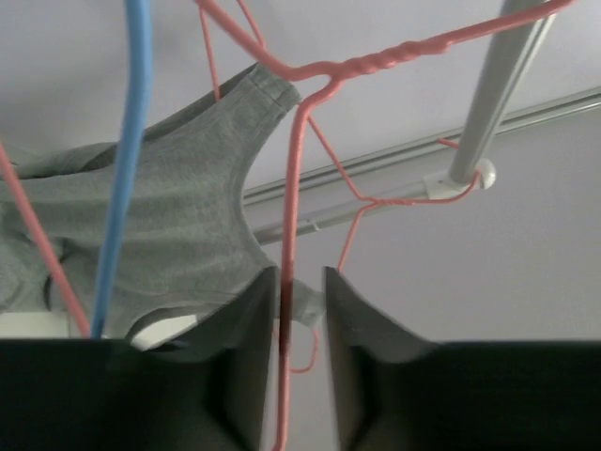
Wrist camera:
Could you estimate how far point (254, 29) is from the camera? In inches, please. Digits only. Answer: 13.6
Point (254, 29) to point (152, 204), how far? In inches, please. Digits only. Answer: 7.7
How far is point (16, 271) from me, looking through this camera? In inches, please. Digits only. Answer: 16.0
